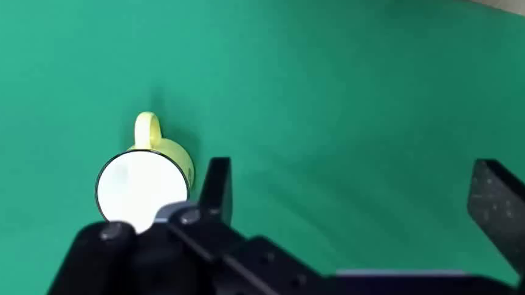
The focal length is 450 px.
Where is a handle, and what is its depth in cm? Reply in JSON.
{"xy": [147, 135], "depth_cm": 46.1}
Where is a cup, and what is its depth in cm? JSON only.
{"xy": [147, 174], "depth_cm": 45.7}
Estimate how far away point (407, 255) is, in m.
0.580
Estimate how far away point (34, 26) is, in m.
0.500
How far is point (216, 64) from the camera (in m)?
0.519
